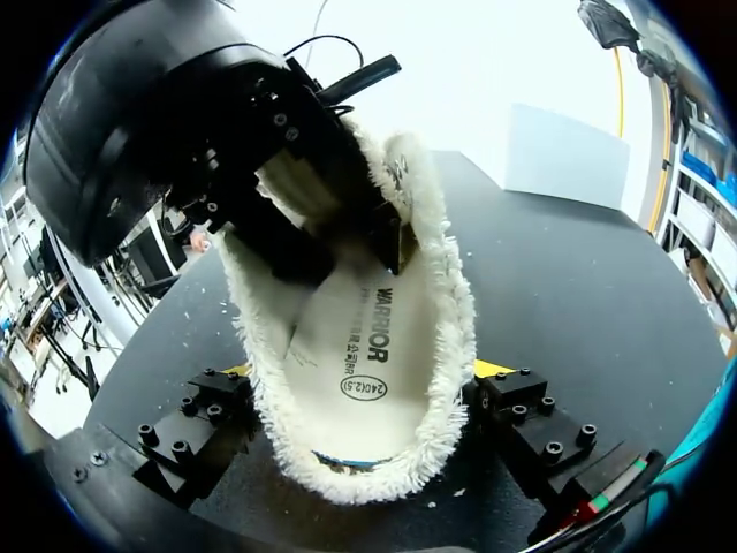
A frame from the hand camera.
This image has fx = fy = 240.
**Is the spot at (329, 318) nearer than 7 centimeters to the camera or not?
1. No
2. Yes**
1. No

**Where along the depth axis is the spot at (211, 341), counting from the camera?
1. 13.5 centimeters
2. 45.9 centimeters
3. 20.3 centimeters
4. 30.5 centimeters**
1. 13.5 centimeters

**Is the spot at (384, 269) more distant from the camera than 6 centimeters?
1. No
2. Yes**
2. Yes

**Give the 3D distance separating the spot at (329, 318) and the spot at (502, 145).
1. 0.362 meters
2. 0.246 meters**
1. 0.362 meters

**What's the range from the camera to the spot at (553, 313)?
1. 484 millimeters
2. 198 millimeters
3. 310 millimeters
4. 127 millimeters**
4. 127 millimeters

